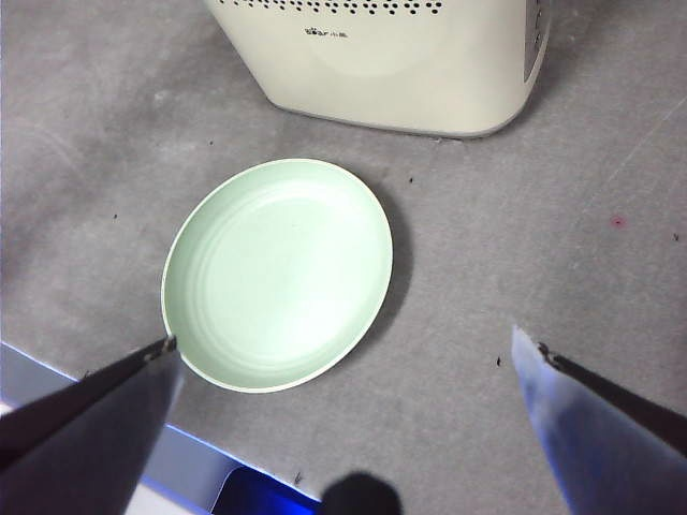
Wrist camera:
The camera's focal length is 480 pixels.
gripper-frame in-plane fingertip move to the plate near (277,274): left by 6.2 centimeters, down by 8.7 centimeters
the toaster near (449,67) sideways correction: right by 6.5 centimeters
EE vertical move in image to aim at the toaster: up
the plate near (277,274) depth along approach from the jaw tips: 25.5 centimeters
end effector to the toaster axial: 23.2 centimeters
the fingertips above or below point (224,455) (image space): above
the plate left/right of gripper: left
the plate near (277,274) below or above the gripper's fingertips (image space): above
